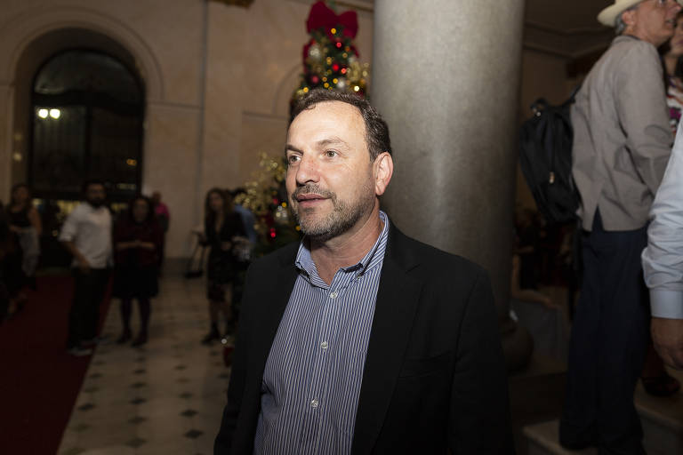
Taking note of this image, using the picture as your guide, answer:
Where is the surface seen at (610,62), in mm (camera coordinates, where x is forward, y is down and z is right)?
(2293, -786, 1281)

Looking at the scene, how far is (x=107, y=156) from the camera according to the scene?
12.9 metres

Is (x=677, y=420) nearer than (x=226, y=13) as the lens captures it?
Yes

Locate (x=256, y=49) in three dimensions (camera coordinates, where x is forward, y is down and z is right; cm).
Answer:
(1195, -442, -211)

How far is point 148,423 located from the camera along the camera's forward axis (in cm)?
388

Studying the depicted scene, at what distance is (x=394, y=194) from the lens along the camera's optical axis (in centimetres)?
254

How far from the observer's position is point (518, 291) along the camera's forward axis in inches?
215

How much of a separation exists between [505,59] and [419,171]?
0.77 metres

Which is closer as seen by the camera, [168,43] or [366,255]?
[366,255]

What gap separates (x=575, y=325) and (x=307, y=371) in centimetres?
153

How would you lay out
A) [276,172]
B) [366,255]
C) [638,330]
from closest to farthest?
1. [366,255]
2. [638,330]
3. [276,172]

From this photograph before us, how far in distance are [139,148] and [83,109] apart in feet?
5.40

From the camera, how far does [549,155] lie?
98.7 inches

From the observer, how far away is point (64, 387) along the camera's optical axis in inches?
178

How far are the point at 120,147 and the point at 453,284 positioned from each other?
1341 centimetres

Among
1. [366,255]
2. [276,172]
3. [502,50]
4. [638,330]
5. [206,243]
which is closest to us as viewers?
[366,255]

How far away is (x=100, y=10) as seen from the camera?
428 inches

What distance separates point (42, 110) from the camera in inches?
489

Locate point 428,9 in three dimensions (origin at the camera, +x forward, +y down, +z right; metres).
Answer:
(2.45, -1.11, 0.44)

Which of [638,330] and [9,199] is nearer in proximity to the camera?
[638,330]

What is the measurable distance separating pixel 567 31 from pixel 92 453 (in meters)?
15.7

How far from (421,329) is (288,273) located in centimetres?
52

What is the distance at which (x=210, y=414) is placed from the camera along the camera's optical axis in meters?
4.09
